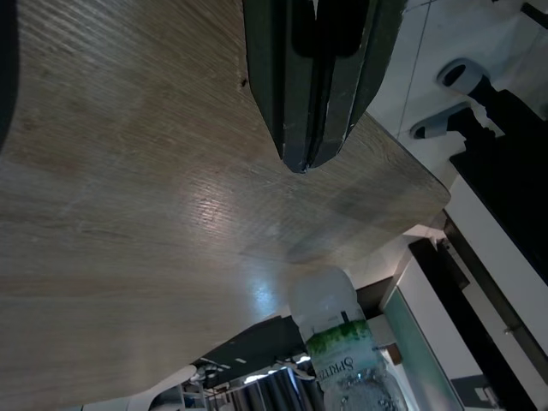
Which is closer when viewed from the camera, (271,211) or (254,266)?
(271,211)

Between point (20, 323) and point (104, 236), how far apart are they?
12.8 cm

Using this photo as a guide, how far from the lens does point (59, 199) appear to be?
0.16 m

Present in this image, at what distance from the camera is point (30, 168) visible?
0.473ft

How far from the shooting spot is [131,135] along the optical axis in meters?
0.15

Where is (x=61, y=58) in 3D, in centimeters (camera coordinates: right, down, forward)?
(-7.1, -5.0, 11.3)

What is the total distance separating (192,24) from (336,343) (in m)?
0.29

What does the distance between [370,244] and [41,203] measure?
288 millimetres

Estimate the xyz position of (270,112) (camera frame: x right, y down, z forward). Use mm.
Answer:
(-1, -22, 79)

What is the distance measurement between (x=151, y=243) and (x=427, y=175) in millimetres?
209

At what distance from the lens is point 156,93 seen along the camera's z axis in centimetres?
13.4

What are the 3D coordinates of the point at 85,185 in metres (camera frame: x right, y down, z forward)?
(-0.090, -0.012, 0.162)

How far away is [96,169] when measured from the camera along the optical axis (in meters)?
0.16

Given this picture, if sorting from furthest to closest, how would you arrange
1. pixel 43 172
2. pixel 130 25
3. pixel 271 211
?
pixel 271 211 → pixel 43 172 → pixel 130 25

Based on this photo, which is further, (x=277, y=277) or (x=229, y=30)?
(x=277, y=277)

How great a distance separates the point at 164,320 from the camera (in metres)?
0.35

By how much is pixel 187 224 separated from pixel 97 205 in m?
0.06

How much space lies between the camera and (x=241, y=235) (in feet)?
0.82

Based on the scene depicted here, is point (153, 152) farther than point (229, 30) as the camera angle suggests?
Yes

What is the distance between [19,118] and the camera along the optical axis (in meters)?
0.12

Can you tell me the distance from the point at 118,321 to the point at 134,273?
9.6cm

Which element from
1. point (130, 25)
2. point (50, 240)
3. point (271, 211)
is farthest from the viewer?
point (271, 211)

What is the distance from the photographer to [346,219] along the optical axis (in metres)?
0.28
